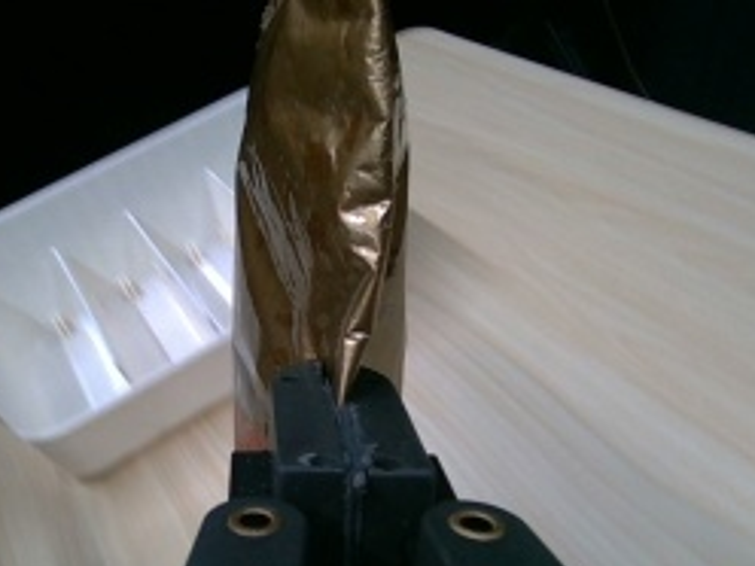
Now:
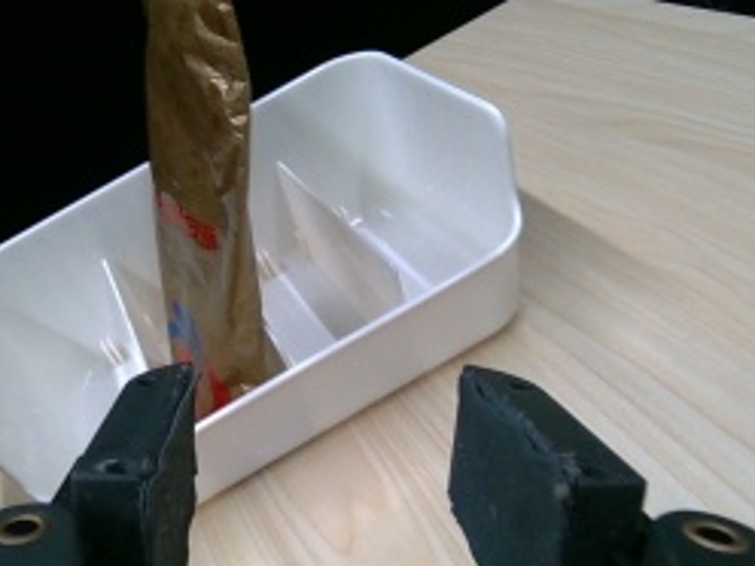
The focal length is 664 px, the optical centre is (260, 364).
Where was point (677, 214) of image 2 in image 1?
[508, 224]
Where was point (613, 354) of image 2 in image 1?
[460, 326]
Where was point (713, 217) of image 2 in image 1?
[533, 227]
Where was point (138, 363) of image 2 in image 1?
[92, 337]
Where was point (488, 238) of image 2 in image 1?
hidden
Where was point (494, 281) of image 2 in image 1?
hidden
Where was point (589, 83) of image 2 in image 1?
[451, 116]
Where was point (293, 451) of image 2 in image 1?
[222, 402]
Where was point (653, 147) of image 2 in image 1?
[494, 172]
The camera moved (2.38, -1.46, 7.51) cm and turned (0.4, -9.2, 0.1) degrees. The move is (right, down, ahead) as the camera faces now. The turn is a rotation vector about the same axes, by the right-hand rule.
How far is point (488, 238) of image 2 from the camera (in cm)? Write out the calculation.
Match in image 1: hidden, so can't triangulate
Depth by eye ≈ 30.1 cm
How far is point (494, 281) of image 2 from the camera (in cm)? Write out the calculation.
Match in image 1: hidden, so can't triangulate
Depth by eye ≈ 26.4 cm
